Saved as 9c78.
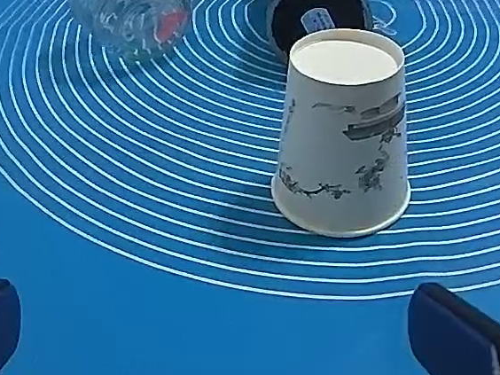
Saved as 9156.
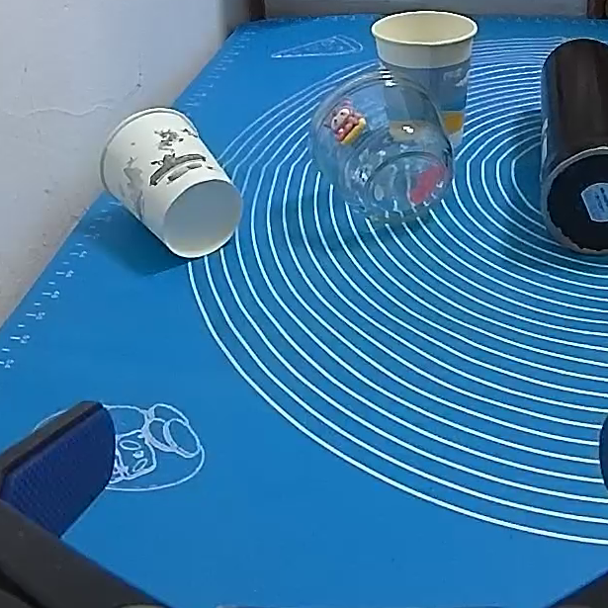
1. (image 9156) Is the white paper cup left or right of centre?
left
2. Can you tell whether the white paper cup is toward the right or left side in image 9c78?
right
